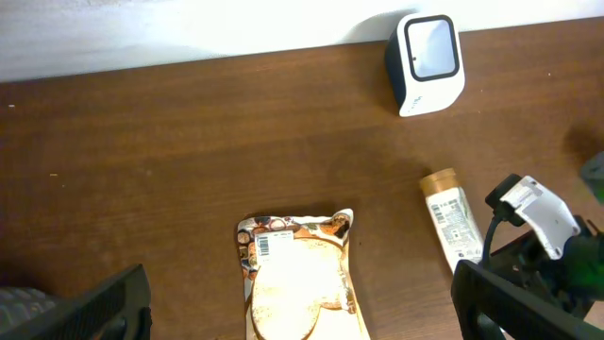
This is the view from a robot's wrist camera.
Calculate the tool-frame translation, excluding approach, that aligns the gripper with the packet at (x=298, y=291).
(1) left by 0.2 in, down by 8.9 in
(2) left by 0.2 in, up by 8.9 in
1
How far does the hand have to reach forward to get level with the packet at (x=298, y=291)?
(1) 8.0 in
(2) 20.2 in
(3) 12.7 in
1
